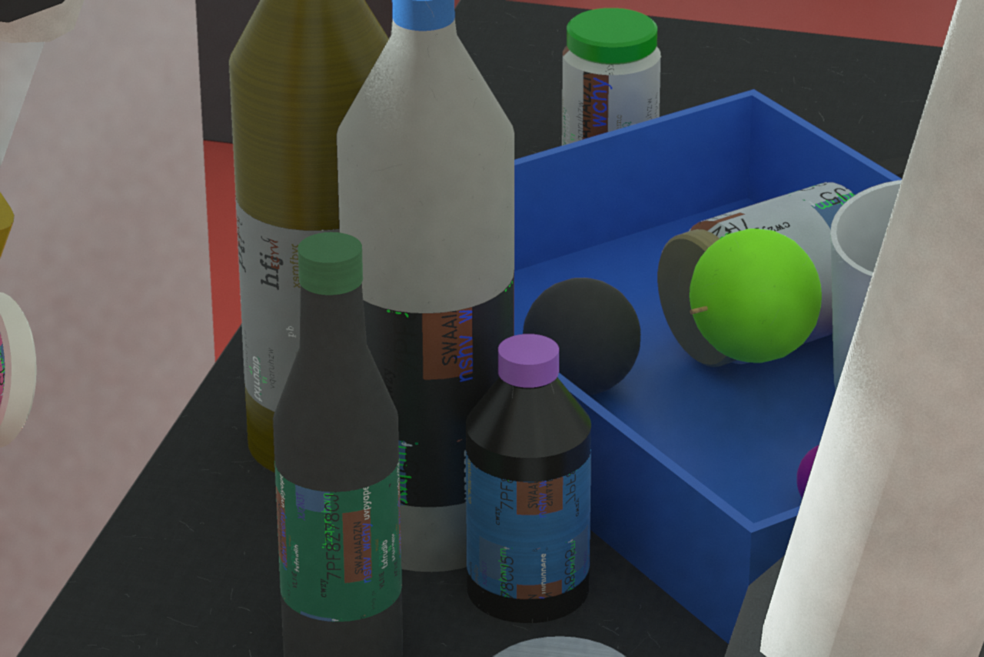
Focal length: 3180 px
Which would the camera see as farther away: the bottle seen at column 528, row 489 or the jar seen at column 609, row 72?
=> jar
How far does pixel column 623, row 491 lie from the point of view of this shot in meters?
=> 1.65
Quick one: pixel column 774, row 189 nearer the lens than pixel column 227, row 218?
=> Yep.
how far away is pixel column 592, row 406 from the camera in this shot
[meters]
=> 1.66
